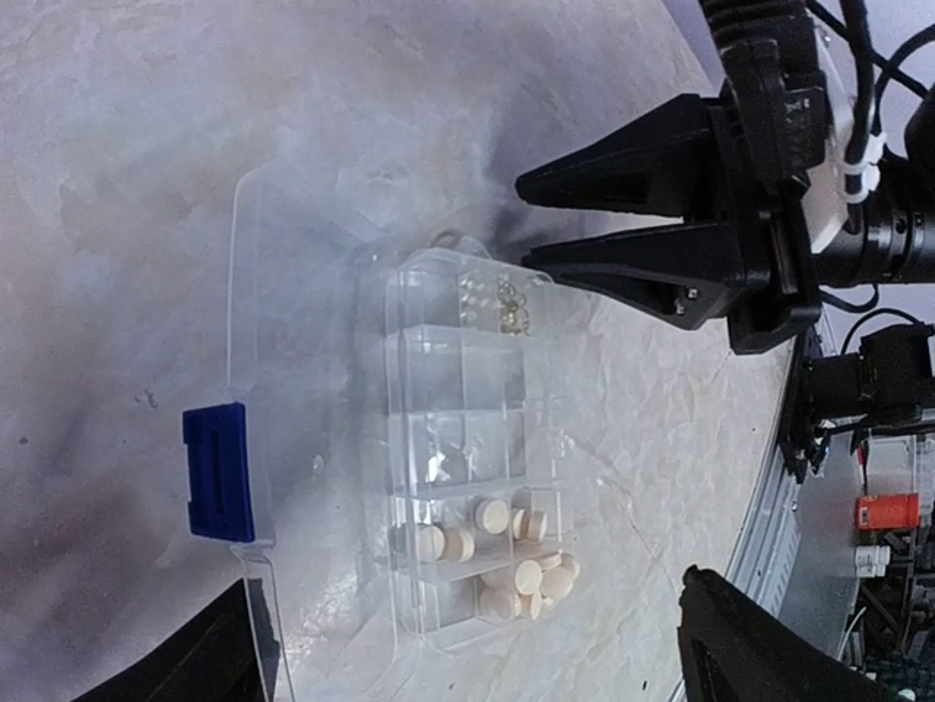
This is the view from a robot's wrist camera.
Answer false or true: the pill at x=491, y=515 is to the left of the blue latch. false
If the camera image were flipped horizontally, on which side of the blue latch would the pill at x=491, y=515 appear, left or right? left
